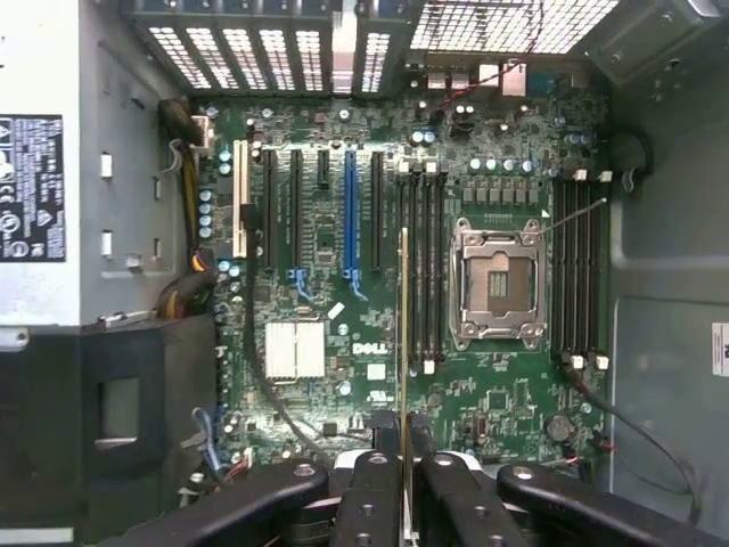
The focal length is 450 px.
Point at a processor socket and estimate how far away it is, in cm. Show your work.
Location: (497, 267)
Opposite edges: (497, 231), (498, 337)
Apparent size = sqrt((498 - 497)**2 + (337 - 231)**2) = 106 px
Real size ~ 8.3 cm
Distance = focal length * real size / apparent size = 450 * 8.3 / 106 = 35.2 cm
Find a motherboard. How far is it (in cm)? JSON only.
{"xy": [464, 187], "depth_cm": 35.1}
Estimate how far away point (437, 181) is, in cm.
34.6
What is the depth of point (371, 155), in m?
0.342
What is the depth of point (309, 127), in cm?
34.5
